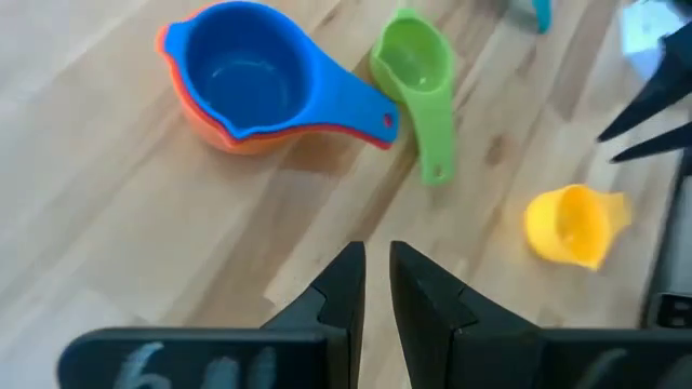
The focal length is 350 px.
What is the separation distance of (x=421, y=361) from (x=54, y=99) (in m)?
0.249

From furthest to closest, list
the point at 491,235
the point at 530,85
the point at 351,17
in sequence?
the point at 530,85 → the point at 491,235 → the point at 351,17

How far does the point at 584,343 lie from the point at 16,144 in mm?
269

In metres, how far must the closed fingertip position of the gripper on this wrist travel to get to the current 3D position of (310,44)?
0.147

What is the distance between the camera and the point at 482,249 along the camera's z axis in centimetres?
31.4

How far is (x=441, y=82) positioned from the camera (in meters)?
0.282

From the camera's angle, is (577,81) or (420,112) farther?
(577,81)

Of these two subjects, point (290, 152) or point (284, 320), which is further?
point (290, 152)

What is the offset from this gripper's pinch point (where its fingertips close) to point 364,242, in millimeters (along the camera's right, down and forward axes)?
(3, 15, 161)

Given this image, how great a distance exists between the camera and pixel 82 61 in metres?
0.214

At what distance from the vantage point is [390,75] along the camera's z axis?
263 millimetres

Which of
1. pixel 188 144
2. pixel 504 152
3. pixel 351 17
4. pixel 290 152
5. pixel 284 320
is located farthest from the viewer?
pixel 504 152

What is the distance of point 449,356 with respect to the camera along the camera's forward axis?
0.061m

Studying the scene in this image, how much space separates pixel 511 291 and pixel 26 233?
358mm

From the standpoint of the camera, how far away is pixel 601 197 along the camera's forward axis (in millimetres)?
326

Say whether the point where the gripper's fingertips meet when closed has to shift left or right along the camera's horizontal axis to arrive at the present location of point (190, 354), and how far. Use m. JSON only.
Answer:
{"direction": "left", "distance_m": 0.026}

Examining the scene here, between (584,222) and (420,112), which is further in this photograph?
(584,222)

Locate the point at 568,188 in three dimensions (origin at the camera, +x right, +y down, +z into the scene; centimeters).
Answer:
(19.5, -0.8, 30.9)

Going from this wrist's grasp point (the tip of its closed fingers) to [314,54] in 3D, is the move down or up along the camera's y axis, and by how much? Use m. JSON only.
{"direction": "up", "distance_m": 0.103}

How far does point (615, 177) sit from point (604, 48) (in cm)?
16.9

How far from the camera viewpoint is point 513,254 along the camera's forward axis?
32.6 cm

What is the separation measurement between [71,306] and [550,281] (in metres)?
0.382

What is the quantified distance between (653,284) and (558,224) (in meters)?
0.171

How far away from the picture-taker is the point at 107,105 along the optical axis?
216 millimetres

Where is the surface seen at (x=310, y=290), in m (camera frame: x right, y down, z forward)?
(-0.008, 0.019, 0.072)

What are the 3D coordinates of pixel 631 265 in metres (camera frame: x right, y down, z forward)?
(0.320, 0.076, 0.391)

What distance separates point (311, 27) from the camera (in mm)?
280
